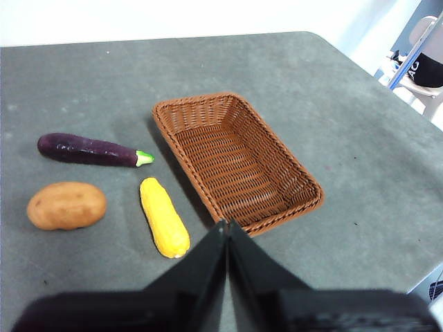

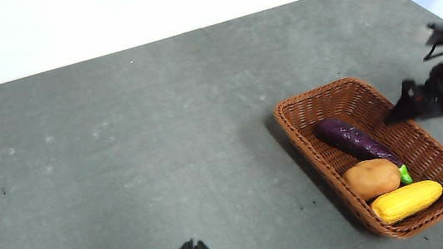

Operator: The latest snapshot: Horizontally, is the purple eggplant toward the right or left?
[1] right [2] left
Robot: [1] right
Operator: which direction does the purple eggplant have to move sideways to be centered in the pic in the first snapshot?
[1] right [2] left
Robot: [1] right
